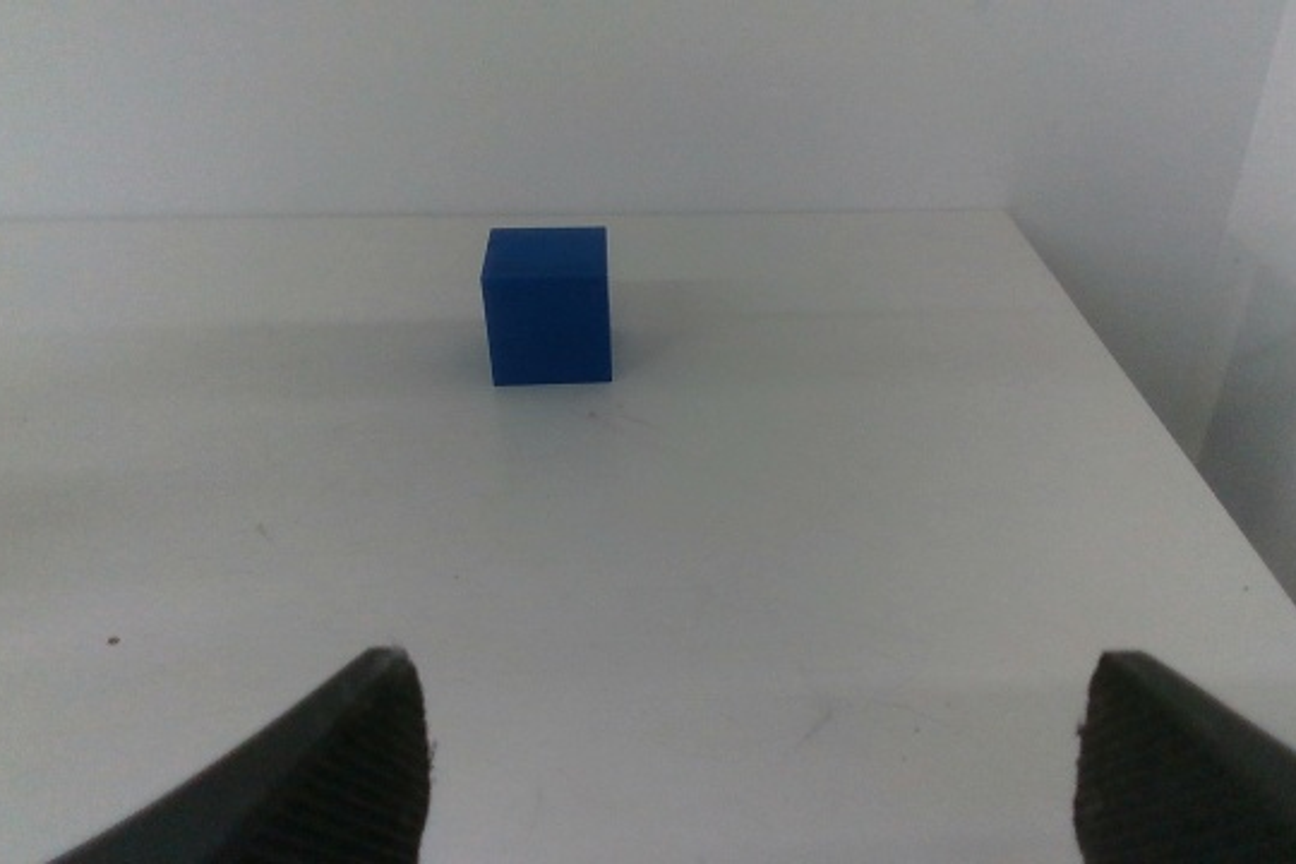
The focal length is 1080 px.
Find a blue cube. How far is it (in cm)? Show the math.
Position in the image: (543, 306)
Endpoints: (543, 230), (548, 383)
Size in the image = √((548 − 543)² + (383 − 230)²) = 153 px
Real size ≈ 6.7 cm
Depth = focal length × real size / size in the image = 1080 × 6.7 / 153 = 47.3 cm
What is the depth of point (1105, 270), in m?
0.689
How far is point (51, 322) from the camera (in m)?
0.518
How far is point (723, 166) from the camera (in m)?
0.640
